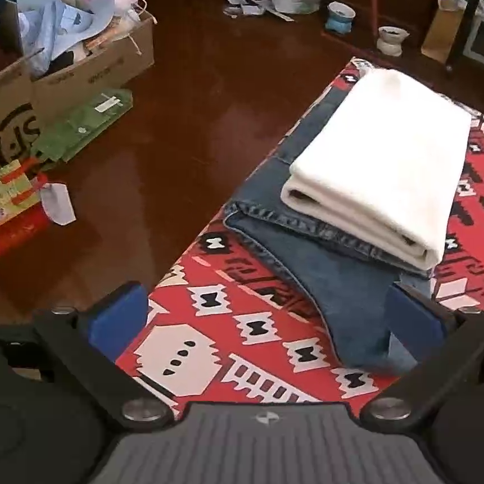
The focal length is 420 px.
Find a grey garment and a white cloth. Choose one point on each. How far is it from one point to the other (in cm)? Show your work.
Grey garment: at (345, 274), depth ≈ 34.0 cm
White cloth: at (379, 175), depth ≈ 35.6 cm
Gap across the image ≈ 8.9 cm
Depth gap = 35.6 - 34.0 = 1.6 cm
Total distance = √(gap across the image² + depth gap²) = √(8.9² + 1.6²) = 9.0 cm
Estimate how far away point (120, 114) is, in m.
1.279
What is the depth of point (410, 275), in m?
0.339
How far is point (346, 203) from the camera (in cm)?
33.2
